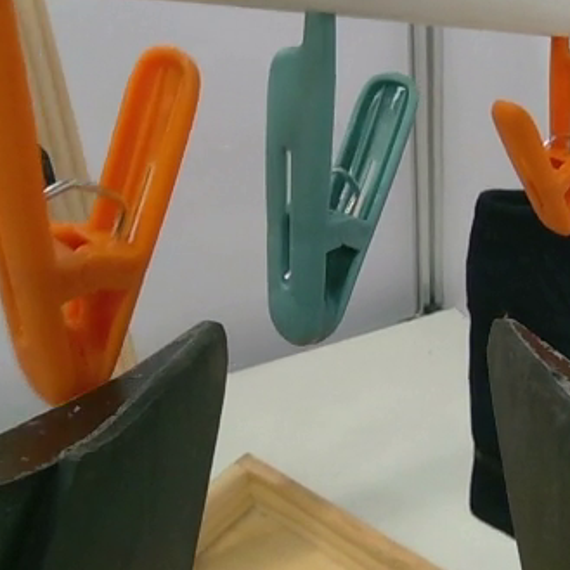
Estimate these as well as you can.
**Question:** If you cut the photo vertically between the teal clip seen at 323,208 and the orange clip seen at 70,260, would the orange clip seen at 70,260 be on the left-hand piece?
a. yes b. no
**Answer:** a

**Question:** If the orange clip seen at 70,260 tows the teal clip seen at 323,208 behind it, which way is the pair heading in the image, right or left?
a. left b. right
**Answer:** a

